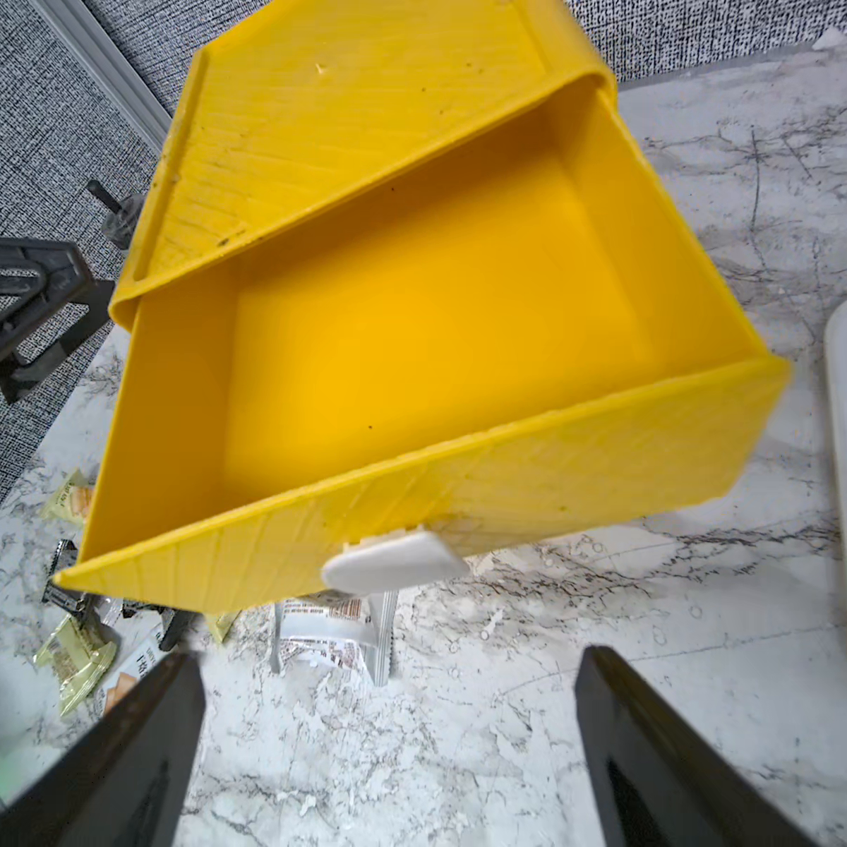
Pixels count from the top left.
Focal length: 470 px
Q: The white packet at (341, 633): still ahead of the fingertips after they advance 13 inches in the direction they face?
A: No.
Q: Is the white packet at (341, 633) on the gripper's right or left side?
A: Left.
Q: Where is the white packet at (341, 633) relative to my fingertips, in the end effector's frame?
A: 1.2 inches to the left, 6.6 inches down, 5.9 inches forward.
